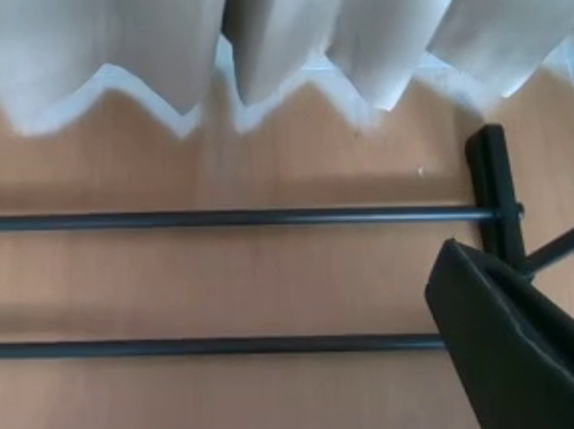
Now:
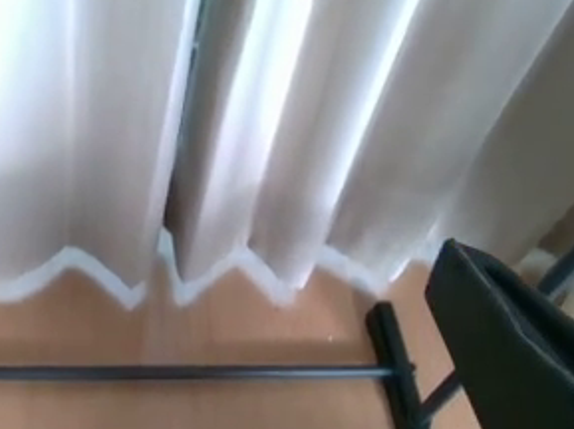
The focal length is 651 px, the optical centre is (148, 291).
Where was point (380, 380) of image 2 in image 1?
[477, 224]
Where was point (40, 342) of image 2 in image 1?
[80, 183]
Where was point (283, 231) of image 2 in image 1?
[372, 38]
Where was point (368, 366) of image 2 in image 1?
[464, 207]
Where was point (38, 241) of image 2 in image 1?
[71, 62]
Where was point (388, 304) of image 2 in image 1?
[497, 128]
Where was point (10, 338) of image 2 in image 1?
[47, 179]
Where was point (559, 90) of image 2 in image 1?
out of view
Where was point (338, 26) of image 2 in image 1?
out of view
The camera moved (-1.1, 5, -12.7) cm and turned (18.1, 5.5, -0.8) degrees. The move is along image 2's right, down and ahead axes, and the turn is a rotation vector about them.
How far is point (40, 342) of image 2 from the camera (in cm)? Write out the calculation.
Same point in image 1: (80, 183)
Lens distortion: small
Corrected for the turn = (80, 183) rotated by (-18.1, -5.5, 0.8) degrees = (16, 389)
Parallax in y = 389 − 342 = 47 px
Pixels from centre = 389 − 291 = 98 px
Depth = (focal length × move down − pixels from centre × move ahead) ÷ parallax = (651 × 5 − 98 × (-12.7)) ÷ 47 = (3255 − (-1244.6)) ÷ 47 = 4499.6 ÷ 47 = 95.7 cm
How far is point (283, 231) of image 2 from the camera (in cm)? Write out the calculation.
Same point in image 1: (372, 38)
Lens distortion: small
Corrected for the turn = (372, 38) rotated by (-18.1, -5.5, 0.8) degrees = (294, 261)
Parallax in y = 261 − 231 = 30 px
Pixels from centre = 261 − 291 = -30 px
Depth = (focal length × move down − pixels from centre × move ahead) ÷ parallax = (651 × 5 − (-30) × (-12.7)) ÷ 30 = (3255 − 381) ÷ 30 = 2874 ÷ 30 = 95.8 cm
